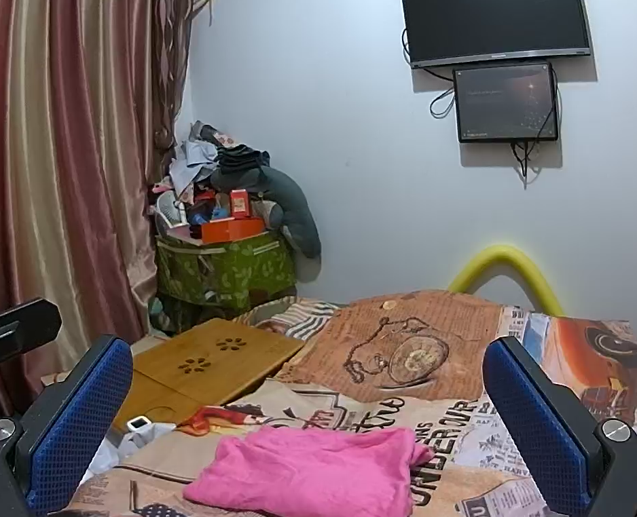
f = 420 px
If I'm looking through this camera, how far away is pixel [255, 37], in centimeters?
~196.0 cm
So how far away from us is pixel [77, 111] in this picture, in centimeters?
~161.7 cm
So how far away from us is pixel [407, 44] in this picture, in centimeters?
~156.1 cm
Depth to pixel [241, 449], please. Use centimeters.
~52.1 cm
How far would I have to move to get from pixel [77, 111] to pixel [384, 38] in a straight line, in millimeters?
~1432 mm
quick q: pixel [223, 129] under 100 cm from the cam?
no
